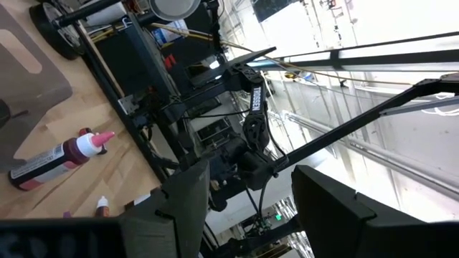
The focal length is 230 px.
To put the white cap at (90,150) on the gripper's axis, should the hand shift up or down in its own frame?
down
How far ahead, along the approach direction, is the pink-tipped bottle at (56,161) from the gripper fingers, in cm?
14.8
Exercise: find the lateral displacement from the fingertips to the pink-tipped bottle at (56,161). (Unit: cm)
left by 22.0
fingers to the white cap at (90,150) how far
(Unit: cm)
25.5
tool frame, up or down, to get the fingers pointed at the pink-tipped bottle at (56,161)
down
